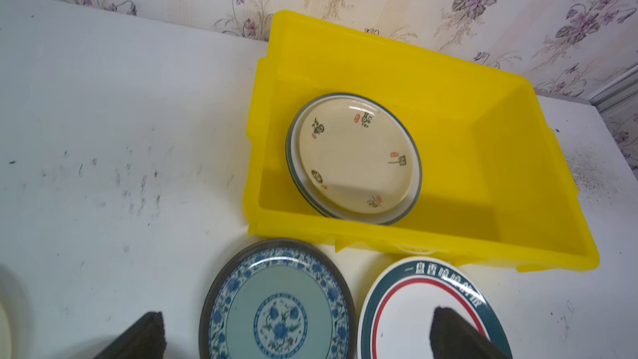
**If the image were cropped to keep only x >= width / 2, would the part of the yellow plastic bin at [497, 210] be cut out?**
no

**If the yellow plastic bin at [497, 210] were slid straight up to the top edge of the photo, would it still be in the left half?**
no

